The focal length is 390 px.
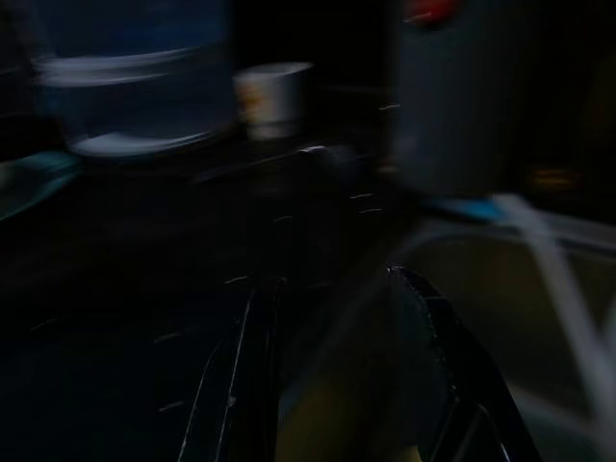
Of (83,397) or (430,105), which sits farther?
(430,105)

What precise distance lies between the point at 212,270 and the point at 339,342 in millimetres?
110

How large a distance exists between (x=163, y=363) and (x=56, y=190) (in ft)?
1.045

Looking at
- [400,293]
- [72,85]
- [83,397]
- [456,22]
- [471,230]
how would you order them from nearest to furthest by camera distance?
[400,293]
[83,397]
[456,22]
[471,230]
[72,85]

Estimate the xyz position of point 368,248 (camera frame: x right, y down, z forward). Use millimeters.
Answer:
(51, 20, 319)

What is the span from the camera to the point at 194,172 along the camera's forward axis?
455mm

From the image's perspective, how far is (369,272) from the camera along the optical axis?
29.7 centimetres

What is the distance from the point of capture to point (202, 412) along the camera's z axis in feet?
0.214

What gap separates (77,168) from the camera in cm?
48.4

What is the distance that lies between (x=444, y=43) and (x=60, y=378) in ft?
1.095

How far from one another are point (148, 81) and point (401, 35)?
0.292 meters

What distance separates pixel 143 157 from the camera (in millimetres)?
499

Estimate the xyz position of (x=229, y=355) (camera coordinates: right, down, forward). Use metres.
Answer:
(-0.015, 0.025, 0.074)

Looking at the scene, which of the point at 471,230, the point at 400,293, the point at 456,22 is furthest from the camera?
the point at 471,230

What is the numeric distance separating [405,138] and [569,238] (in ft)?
0.530

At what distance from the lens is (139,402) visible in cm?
19.8

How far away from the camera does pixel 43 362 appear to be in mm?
225

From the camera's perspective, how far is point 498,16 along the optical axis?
0.270m

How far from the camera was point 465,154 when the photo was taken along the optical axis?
325mm

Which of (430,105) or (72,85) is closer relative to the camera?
(430,105)

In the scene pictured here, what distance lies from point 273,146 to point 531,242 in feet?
1.023

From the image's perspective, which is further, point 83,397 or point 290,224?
point 290,224

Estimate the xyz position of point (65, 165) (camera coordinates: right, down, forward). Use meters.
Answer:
(-0.307, -0.076, 0.494)
